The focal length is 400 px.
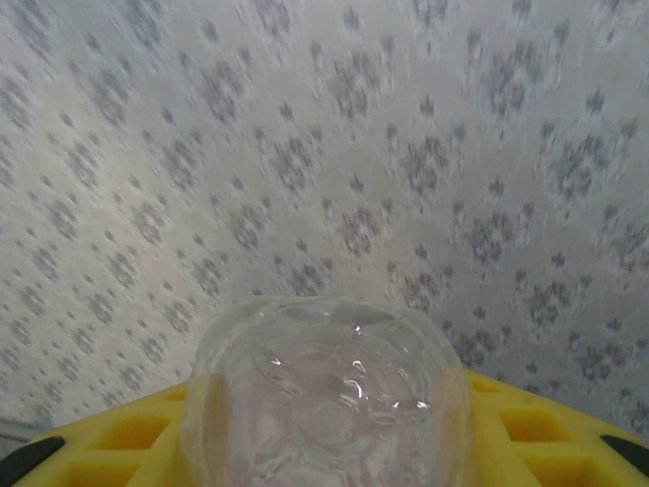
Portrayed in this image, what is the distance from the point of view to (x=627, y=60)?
0.266 meters

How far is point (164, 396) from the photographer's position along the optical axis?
0.259ft

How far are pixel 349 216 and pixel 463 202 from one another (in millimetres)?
102

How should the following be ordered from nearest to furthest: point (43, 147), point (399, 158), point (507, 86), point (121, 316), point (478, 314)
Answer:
point (507, 86)
point (399, 158)
point (478, 314)
point (43, 147)
point (121, 316)

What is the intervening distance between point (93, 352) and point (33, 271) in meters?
0.142

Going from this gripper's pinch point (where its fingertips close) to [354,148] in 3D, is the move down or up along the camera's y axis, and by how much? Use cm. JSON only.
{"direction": "up", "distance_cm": 11.7}

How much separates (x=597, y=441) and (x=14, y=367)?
0.824 meters

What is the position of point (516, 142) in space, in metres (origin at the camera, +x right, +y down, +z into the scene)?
(0.148, -0.079, 0.306)

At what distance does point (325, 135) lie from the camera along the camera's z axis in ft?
1.111

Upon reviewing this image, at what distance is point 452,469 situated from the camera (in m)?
0.071

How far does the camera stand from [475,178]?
326 millimetres

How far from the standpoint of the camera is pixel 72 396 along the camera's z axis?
0.645 m

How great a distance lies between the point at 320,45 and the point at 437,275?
22.6cm

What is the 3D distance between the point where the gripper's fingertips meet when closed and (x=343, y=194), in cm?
27.9

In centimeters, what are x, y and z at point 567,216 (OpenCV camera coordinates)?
(19.8, -2.2, 32.2)

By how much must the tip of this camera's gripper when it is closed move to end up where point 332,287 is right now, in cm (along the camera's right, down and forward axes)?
(0.5, 1.0, 32.0)

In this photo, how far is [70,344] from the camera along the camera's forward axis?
57.6 cm

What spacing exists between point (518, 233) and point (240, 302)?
0.295 metres

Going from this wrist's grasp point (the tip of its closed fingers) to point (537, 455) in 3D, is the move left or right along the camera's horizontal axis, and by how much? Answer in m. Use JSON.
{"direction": "right", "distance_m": 0.031}

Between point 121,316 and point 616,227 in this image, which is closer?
point 616,227

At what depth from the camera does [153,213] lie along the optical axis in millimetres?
423

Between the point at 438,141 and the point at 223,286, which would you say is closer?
the point at 438,141

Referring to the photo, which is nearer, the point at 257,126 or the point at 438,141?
the point at 438,141

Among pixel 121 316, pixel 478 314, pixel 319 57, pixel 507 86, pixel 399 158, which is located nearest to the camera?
pixel 507 86

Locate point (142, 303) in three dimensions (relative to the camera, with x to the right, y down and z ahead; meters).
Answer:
(-0.231, 0.075, 0.496)

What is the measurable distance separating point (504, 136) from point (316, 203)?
0.167 meters

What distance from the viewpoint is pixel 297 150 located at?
0.351 m
